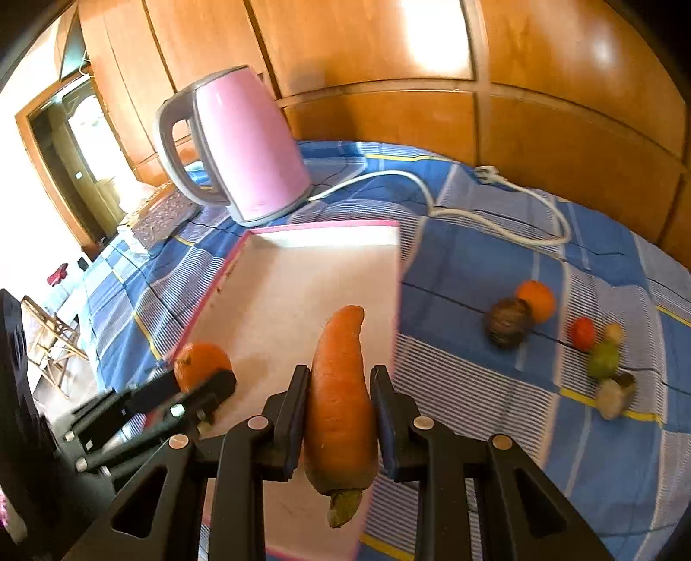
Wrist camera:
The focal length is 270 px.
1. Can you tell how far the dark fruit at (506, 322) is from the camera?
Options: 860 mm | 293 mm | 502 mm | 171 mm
171 mm
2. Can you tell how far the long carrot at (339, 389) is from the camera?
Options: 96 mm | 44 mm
96 mm
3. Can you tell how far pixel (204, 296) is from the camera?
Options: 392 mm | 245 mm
245 mm
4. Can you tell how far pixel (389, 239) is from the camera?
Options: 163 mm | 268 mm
268 mm
